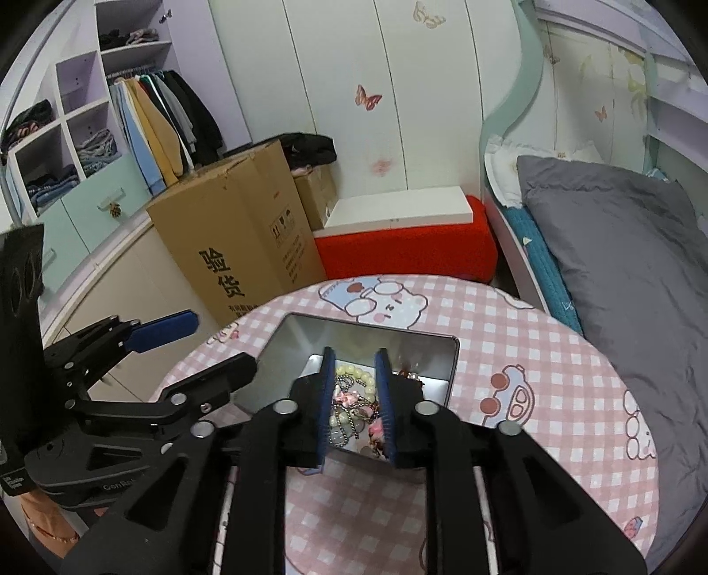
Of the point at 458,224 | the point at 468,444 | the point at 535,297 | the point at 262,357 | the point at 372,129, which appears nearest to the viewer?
the point at 468,444

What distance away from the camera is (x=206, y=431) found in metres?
0.07

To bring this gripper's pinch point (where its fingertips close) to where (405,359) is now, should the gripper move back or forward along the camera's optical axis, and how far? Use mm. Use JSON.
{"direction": "forward", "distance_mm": 85}

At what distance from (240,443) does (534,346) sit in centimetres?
25.6

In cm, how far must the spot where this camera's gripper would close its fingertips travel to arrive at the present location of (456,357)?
7.3

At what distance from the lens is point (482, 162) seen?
1.08 meters

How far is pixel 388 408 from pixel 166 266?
1.06 m

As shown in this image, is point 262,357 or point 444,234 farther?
point 444,234

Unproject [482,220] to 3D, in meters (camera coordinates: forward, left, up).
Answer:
(1.034, -0.542, 0.287)

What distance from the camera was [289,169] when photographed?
1000 millimetres

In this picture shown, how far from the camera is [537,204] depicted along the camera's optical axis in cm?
75.8

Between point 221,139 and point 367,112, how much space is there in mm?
708

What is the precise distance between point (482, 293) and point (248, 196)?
65.0 centimetres

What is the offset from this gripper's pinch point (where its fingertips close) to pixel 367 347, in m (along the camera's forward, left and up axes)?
(0.092, -0.011, -0.012)

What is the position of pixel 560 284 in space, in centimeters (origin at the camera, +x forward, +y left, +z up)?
(57.7, -55.6, 1.2)

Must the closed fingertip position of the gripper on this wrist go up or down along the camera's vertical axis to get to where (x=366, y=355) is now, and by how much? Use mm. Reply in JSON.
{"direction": "down", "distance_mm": 21}

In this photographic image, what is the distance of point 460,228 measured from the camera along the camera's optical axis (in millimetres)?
1004

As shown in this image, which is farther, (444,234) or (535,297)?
(444,234)

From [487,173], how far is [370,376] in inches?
44.01

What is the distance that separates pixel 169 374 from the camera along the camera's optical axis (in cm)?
28.9

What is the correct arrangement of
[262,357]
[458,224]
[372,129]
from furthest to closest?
[372,129], [458,224], [262,357]

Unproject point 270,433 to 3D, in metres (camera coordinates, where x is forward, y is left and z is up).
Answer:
(0.066, 0.023, -0.041)

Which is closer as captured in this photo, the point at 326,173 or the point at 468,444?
the point at 468,444

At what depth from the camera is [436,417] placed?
0.239 feet

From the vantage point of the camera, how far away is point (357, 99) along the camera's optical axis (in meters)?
1.01

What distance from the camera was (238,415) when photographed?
0.23m

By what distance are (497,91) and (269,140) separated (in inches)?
41.35
